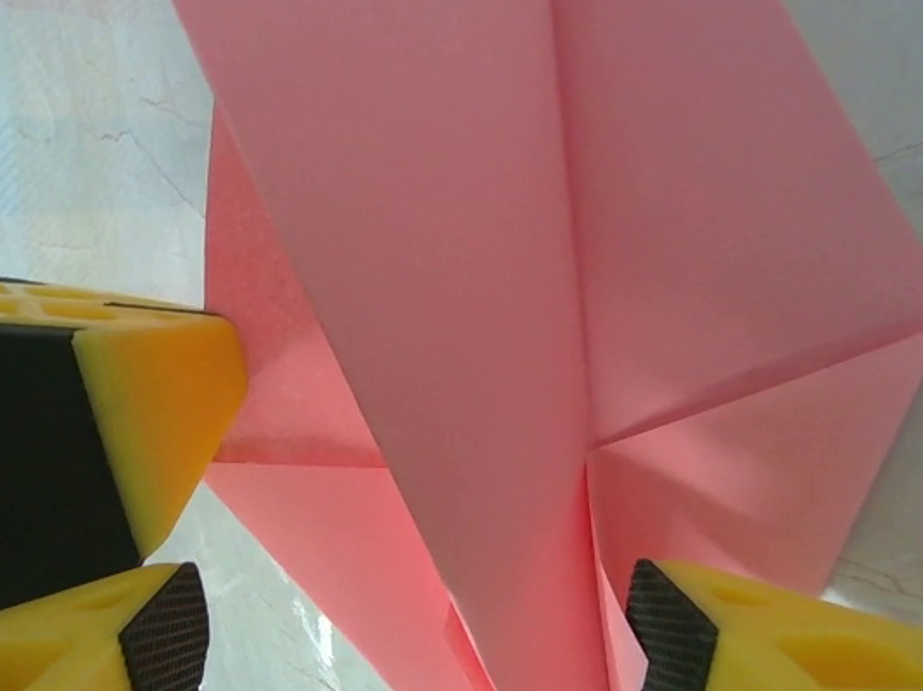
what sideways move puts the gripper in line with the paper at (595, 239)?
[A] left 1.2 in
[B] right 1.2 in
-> B
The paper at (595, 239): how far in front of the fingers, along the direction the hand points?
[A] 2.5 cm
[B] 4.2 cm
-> B
